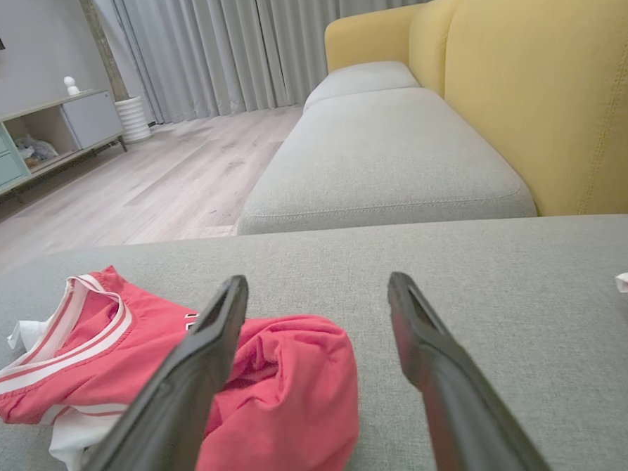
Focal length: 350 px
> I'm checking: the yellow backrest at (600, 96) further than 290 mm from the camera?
yes
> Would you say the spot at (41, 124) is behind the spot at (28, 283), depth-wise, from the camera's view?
yes
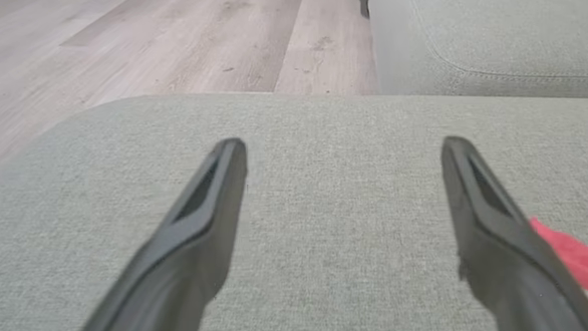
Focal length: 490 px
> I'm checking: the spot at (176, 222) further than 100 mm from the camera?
no
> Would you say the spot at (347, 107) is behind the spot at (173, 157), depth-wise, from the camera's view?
yes
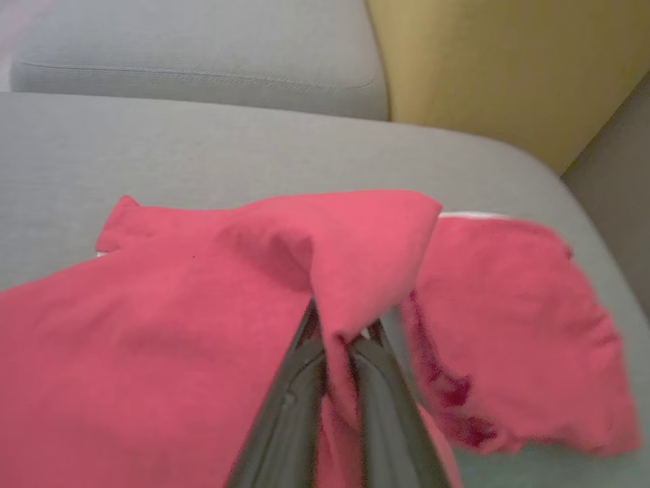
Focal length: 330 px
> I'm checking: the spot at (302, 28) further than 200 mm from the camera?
yes
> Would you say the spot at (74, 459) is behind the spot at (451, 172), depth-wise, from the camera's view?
no
